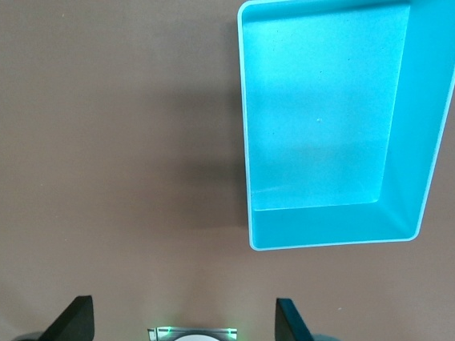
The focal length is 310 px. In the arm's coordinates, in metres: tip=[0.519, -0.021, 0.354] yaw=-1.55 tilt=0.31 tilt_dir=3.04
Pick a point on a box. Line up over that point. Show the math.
Box: pixel (334, 230)
Going straight down, the gripper lands at: (206, 137)
Error right in the picture ≈ 0.195 m
Error up in the picture ≈ -0.126 m
Picture right, in the arm's axes = (cos(yaw), sin(yaw)) = (cos(-1.55), sin(-1.55)) = (0.021, -1.000)
Picture up, in the arm's axes = (-sin(yaw), cos(yaw)) = (1.000, 0.021)
Move = error right × picture right + error up × picture up = 0.195 × (0.021, -1.000) + (-0.126) × (1.000, 0.021) = (-0.122, -0.198) m
New position = tip + move = (0.519, -0.021) + (-0.122, -0.198) = (0.397, -0.219) m
Distance to move = √((-0.122)² + (-0.198)²) = 0.233 m
Lined up to begin with (within 0.02 m)? 0.233 ≥ 0.02, so no
